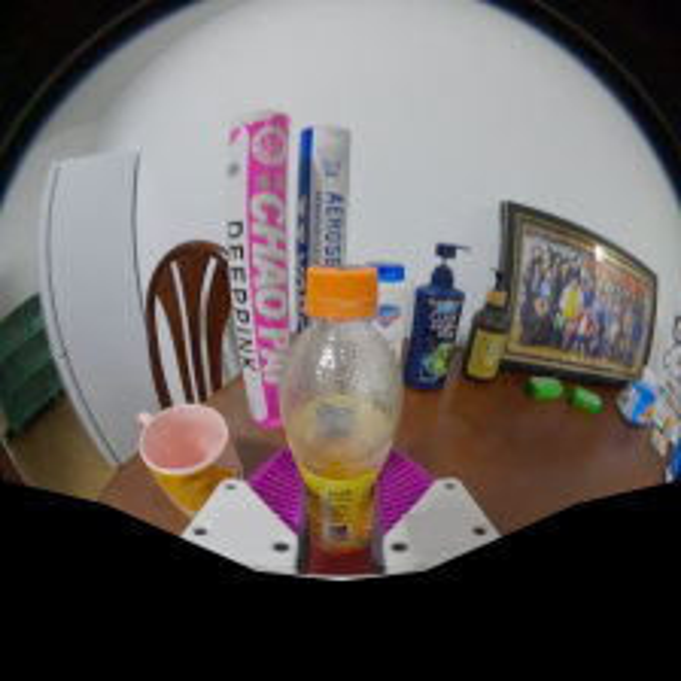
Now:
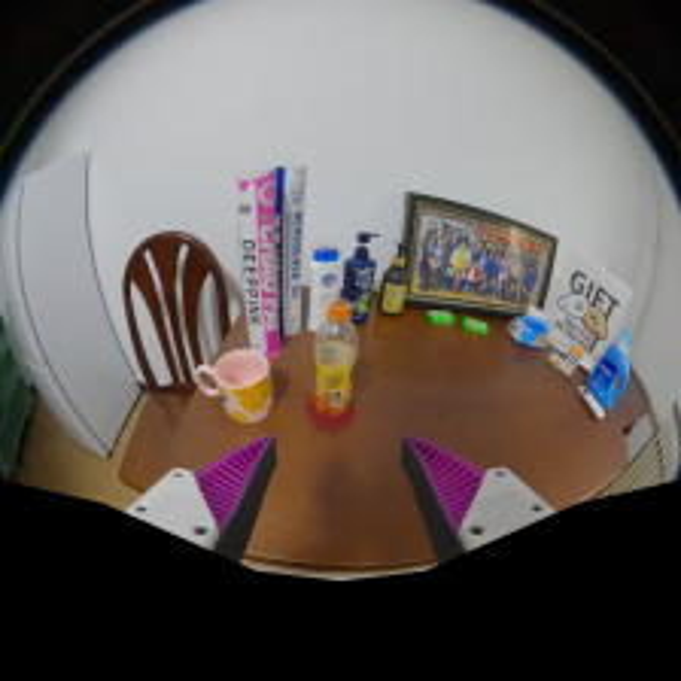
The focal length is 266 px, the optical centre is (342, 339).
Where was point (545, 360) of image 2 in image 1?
[648, 440]
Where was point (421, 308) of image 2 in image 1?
[520, 373]
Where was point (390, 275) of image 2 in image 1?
[483, 318]
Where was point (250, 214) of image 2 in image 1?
[239, 177]
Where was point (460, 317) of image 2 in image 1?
[570, 388]
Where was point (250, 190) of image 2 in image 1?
[241, 139]
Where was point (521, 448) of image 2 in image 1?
out of view
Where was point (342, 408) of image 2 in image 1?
[356, 552]
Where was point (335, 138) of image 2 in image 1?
[403, 133]
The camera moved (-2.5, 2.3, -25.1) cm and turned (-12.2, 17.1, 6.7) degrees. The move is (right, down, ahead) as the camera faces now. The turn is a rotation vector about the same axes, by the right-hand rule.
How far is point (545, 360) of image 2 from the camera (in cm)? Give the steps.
Match in image 1: (648, 440)
Lens distortion: too large to triangulate
Depth ≈ 65.3 cm
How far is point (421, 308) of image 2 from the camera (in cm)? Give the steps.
Match in image 1: (520, 373)
Lens distortion: too large to triangulate
Depth ≈ 82.7 cm
